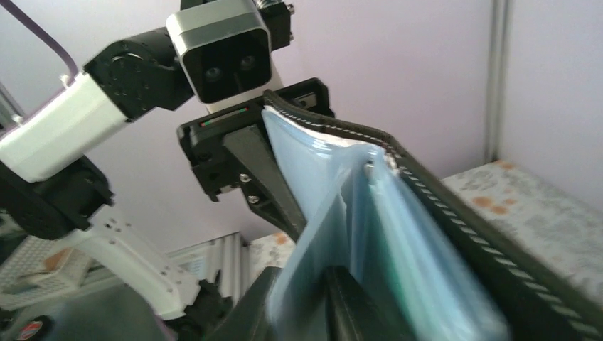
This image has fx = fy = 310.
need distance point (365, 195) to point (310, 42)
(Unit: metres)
0.599 metres
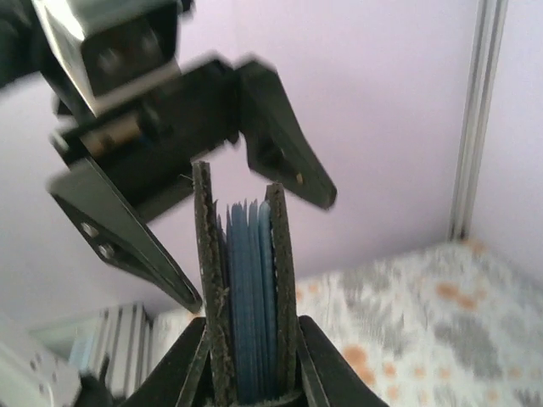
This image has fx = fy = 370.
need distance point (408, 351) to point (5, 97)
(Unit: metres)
0.746 metres
